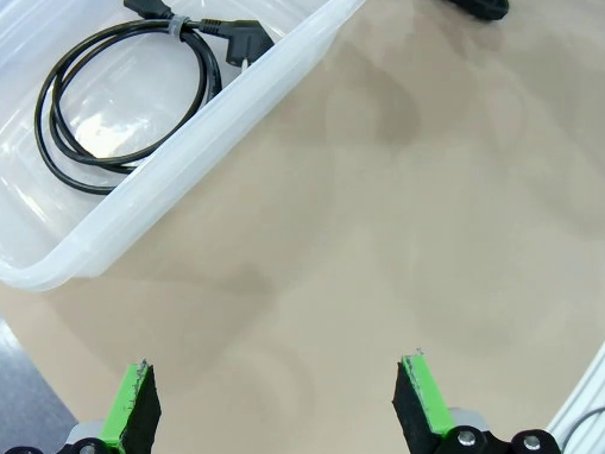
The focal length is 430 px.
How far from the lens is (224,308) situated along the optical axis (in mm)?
312

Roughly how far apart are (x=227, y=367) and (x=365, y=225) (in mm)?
153

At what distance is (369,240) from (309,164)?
0.253 ft

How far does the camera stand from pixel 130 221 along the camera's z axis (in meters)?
0.252

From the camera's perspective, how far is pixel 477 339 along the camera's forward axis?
327 mm

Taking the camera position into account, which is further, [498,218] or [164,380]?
[498,218]

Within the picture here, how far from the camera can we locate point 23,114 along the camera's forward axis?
31.6 centimetres

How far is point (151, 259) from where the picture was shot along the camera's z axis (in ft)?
1.032

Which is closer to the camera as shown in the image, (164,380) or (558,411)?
(164,380)

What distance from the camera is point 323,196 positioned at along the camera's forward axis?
0.341m

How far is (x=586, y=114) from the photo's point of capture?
39.9 cm

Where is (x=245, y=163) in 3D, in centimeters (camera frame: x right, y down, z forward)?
(-4.5, -5.1, 34.0)

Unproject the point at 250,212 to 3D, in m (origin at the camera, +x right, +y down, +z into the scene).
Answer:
(-0.040, -0.012, 0.331)

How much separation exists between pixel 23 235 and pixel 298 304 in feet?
0.713

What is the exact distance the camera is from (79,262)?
0.212 m

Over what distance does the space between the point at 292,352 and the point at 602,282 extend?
312mm

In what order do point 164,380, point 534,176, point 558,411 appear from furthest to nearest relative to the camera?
point 534,176 → point 558,411 → point 164,380
